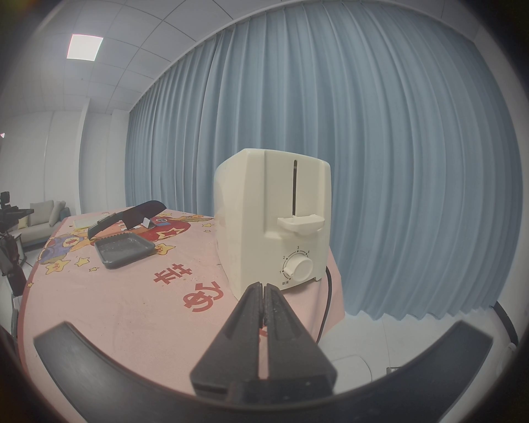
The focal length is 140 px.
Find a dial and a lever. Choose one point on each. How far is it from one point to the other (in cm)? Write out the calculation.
Dial: at (297, 268), depth ≈ 14.0 cm
Lever: at (300, 223), depth ≈ 12.8 cm
Gap across the image ≈ 4.8 cm
Depth gap = 14.0 - 12.8 = 1.2 cm
Distance = √(gap across the image² + depth gap²) = √(4.8² + 1.2²) = 4.9 cm
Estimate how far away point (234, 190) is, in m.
0.136
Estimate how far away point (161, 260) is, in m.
0.210
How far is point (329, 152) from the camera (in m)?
0.770
